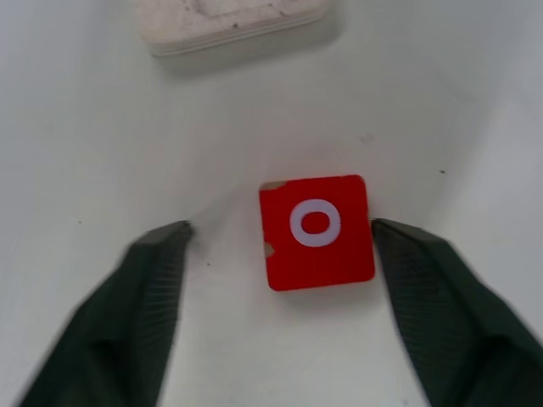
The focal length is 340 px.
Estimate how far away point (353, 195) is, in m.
0.097
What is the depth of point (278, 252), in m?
0.096
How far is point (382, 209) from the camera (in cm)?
11.1
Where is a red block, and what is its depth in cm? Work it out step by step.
Position in the image: (316, 222)
Edge pixels: (311, 179), (322, 285)
Span in the image = √((322 - 311)² + (285 - 179)²) = 107 px
Actual span ≈ 3.1 cm
Distance = focal length · actual span / span in the image = 340 · 3.1 / 107 = 9.9 cm
